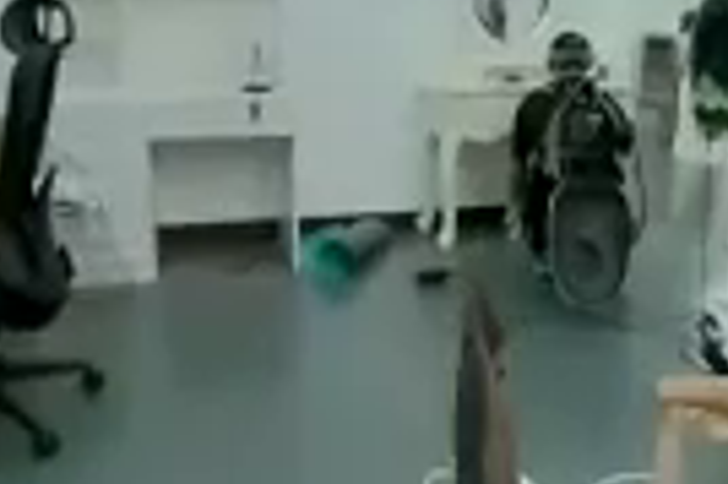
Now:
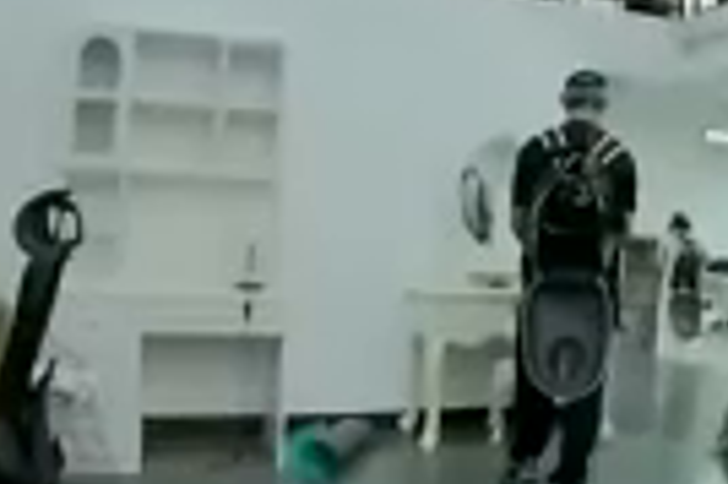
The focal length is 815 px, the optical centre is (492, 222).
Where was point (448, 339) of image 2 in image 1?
[463, 136]
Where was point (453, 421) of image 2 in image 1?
[470, 219]
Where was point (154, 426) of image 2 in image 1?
[167, 234]
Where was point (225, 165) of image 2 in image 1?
out of view
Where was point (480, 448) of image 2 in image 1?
[500, 244]
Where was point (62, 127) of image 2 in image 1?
out of view
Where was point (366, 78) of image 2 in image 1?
out of view
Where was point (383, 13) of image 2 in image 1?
out of view
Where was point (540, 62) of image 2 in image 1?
out of view
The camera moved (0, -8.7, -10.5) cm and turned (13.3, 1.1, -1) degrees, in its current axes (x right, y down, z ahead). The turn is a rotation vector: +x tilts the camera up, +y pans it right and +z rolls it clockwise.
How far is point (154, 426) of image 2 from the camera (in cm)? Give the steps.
Match in image 1: (167, 234)
Lens distortion: too large to triangulate
Depth: about 419.0 cm
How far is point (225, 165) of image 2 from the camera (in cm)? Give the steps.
Match in image 1: out of view, so can't triangulate
Depth: about 407.5 cm
